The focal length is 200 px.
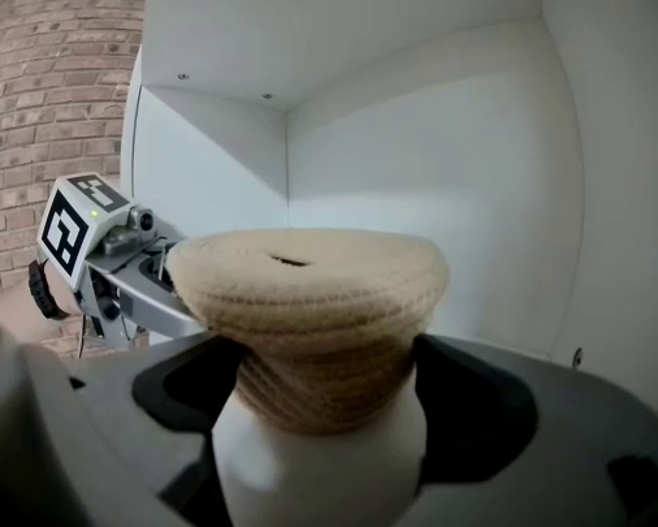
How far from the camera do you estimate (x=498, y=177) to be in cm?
12.6

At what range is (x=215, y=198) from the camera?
10.23 inches

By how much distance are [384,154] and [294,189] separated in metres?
0.179

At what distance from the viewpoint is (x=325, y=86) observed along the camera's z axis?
0.725 ft

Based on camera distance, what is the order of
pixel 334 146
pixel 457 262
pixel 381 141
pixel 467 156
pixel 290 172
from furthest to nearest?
pixel 290 172 → pixel 334 146 → pixel 381 141 → pixel 457 262 → pixel 467 156

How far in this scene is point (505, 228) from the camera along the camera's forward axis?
0.133 m

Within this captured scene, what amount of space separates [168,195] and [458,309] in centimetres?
37.7

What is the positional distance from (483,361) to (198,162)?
0.348 m

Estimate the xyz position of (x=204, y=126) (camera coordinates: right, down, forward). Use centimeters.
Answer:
(-18.3, -19.4, 21.7)

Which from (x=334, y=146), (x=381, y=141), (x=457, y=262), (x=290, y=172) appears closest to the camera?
(x=457, y=262)

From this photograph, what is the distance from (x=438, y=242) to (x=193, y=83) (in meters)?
0.369

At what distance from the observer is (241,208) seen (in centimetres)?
29.3

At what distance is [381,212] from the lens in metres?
0.219

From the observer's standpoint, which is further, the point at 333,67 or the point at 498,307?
the point at 333,67

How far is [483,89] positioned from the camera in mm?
105

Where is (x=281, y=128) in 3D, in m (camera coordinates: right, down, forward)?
(-0.087, -0.242, 0.300)

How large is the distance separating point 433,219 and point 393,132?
0.345 feet

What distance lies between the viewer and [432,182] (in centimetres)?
16.9

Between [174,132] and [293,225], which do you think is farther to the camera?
[293,225]

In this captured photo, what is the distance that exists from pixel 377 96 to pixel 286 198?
0.227 metres

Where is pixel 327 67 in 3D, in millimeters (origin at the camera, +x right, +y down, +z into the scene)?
(-3, -246, 178)

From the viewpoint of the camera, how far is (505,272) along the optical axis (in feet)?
0.463

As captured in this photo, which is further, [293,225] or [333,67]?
[293,225]
